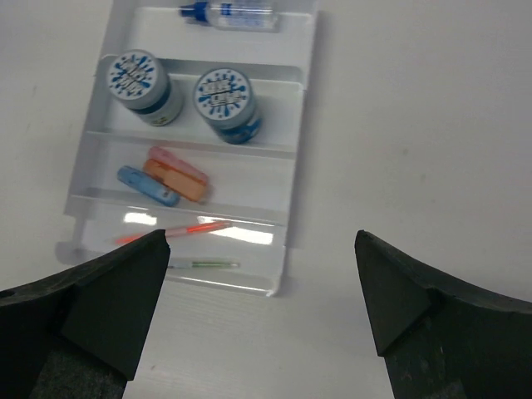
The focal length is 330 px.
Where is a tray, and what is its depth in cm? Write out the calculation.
Location: (252, 174)
Opposite edges: (87, 116), (297, 149)
Apparent size = √((297 - 87)² + (149 - 116)²) = 213 px
Actual size ≈ 26.4 cm
Depth = focal length · actual size / apparent size = 330 · 26.4 / 213 = 40.9 cm
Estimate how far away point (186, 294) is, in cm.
37.9
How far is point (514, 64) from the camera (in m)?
0.387
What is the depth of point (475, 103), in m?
0.383
